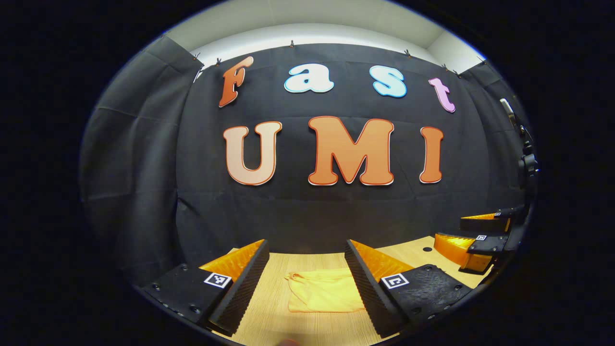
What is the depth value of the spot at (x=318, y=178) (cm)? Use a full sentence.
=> Measured from the camera, the spot at (x=318, y=178) is 60.9 centimeters away.
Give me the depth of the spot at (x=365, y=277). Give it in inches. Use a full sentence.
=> In camera coordinates, the spot at (x=365, y=277) has a depth of 2.8 inches.
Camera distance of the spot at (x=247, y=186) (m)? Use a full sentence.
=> The range from the camera to the spot at (x=247, y=186) is 0.644 meters.
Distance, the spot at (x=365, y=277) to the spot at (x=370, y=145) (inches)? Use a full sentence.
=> The estimated distance from the spot at (x=370, y=145) to the spot at (x=365, y=277) is 23.3 inches.
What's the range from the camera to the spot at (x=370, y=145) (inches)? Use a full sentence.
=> In this image, the depth of the spot at (x=370, y=145) is roughly 22.8 inches.
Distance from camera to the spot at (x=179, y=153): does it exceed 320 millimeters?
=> Yes.
